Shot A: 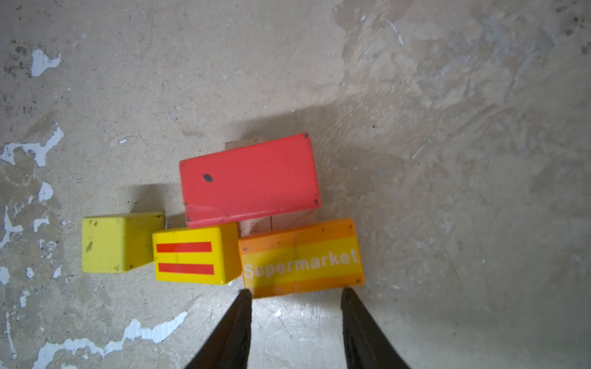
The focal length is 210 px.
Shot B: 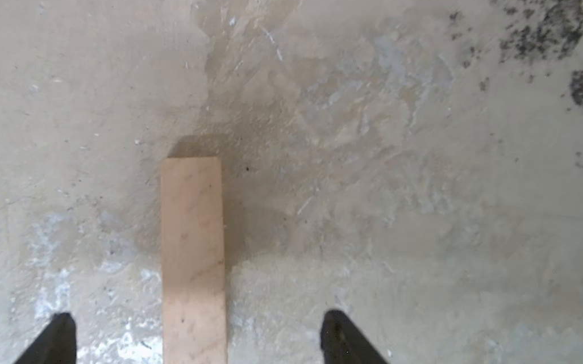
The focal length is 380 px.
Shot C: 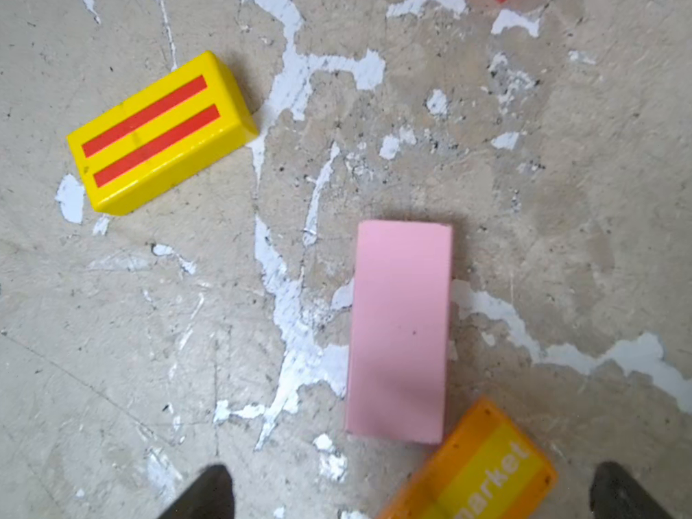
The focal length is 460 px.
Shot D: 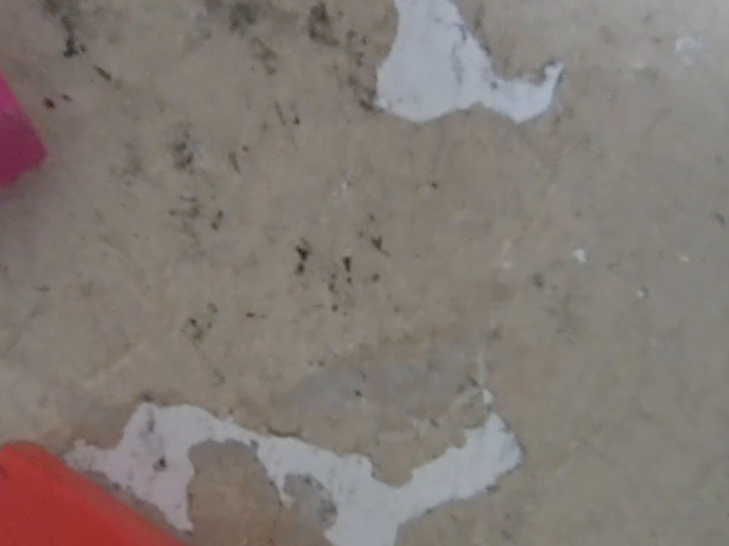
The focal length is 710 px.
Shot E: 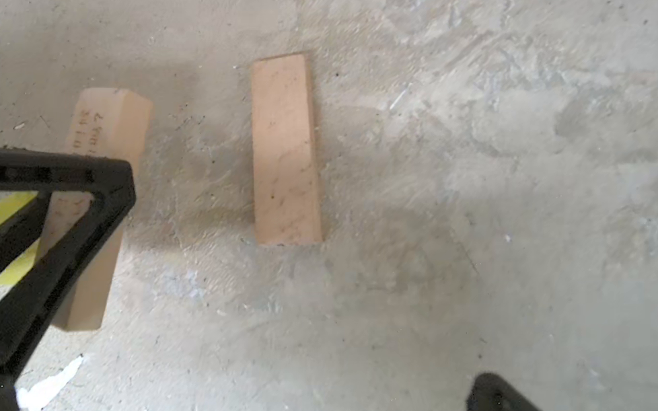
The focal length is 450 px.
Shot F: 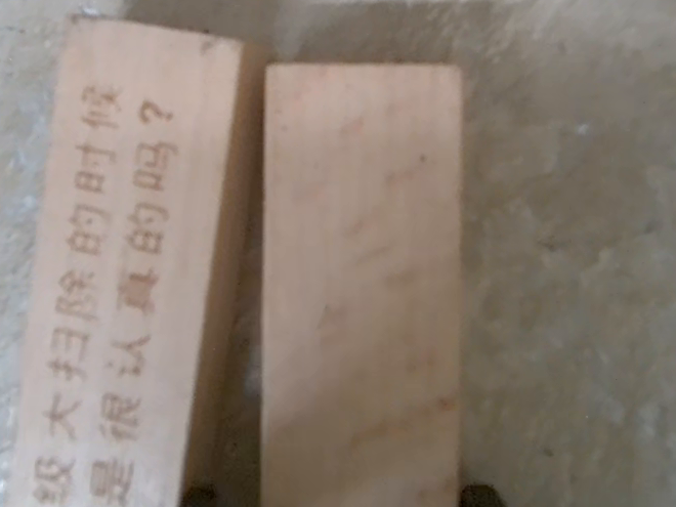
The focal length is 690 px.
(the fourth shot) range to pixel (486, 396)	11.3 cm.
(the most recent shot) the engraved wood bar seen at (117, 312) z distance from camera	9.2 cm.
